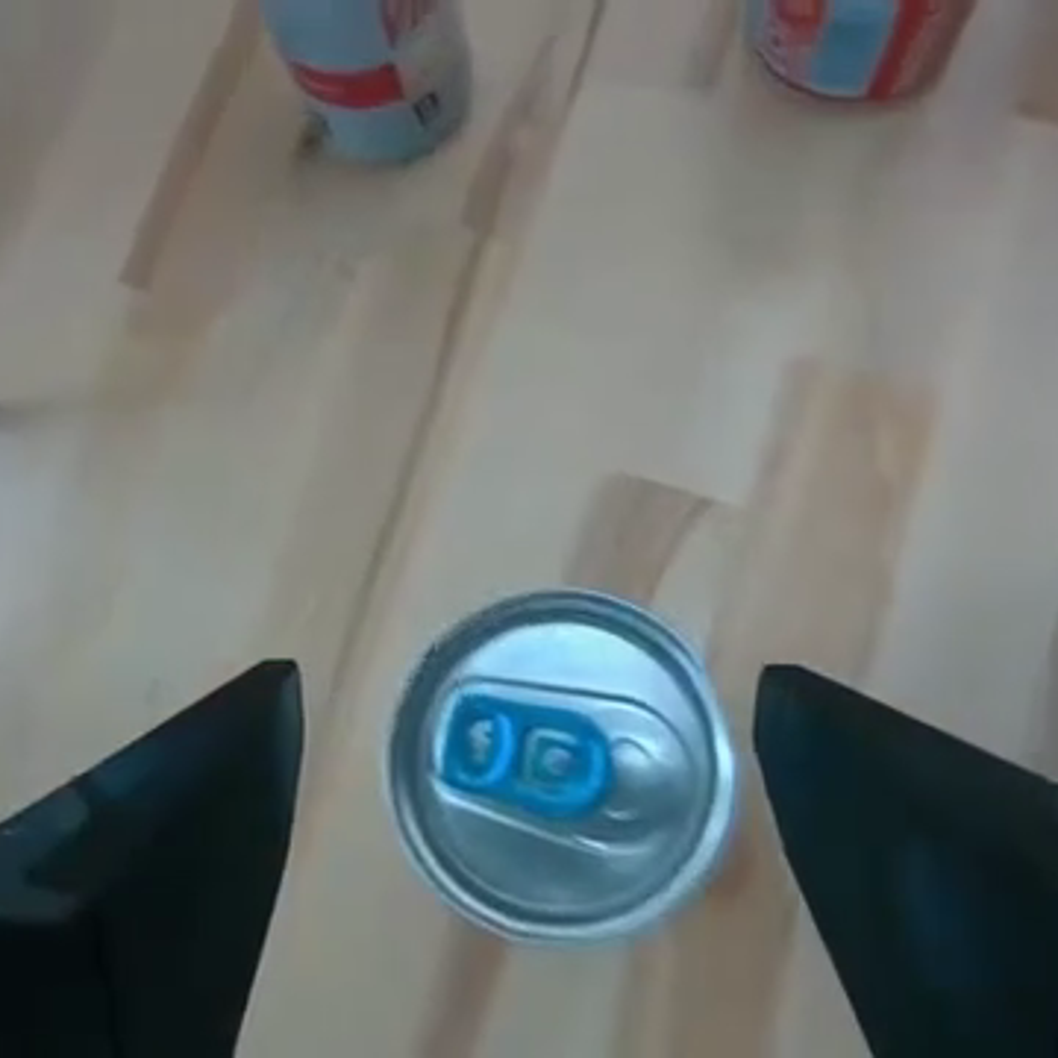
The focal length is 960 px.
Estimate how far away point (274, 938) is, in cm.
27.2
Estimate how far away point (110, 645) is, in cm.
29.9
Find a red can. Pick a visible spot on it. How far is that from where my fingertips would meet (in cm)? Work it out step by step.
Where the fingertips would meet: pixel (531, 704), depth: about 11.0 cm
Red can: pixel (856, 48), depth: about 26.8 cm
Ahead = object depth - fingertip depth = 26.8 - 11.0 = 15.8 cm
Right of the fingertips: about 10.7 cm
Down from the fingertips: about -15.8 cm
Total distance = sqrt(ahead^2 + right^2 + down^2) = sqrt(15.8^2 + 10.7^2 + (-15.8)^2) = 24.8 cm
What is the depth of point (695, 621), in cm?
27.1
